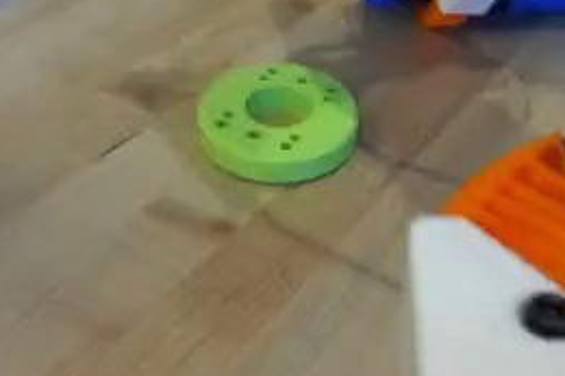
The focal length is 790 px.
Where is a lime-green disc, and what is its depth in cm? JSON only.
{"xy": [277, 111], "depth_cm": 45.3}
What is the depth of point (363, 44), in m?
0.53
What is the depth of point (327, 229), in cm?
39.2
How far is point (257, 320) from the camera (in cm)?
34.5
